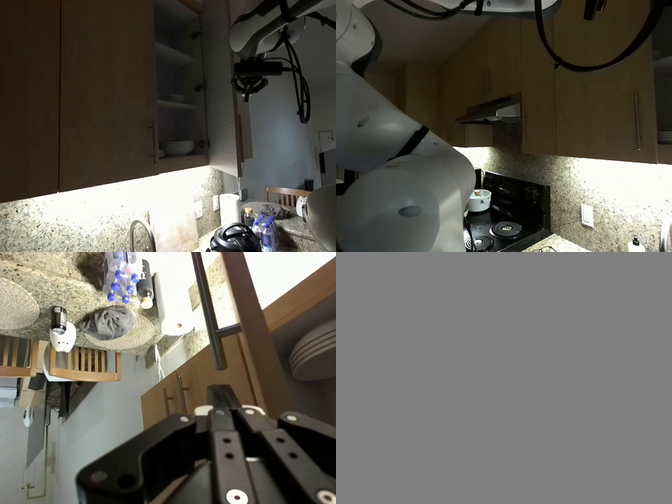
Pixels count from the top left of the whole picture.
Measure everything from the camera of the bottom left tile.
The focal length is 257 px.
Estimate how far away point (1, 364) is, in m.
1.543
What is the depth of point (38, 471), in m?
3.609
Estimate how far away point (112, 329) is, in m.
1.255
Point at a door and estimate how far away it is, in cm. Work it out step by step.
Pixel: (257, 335)
Edge pixels: (240, 337), (268, 329)
Span in pixels = √((268 − 240)² + (337 − 329)²) = 29 px
True span ≈ 2.2 cm
Depth = focal length × true span ÷ span in pixels = 257 × 2.2 ÷ 29 = 19.5 cm
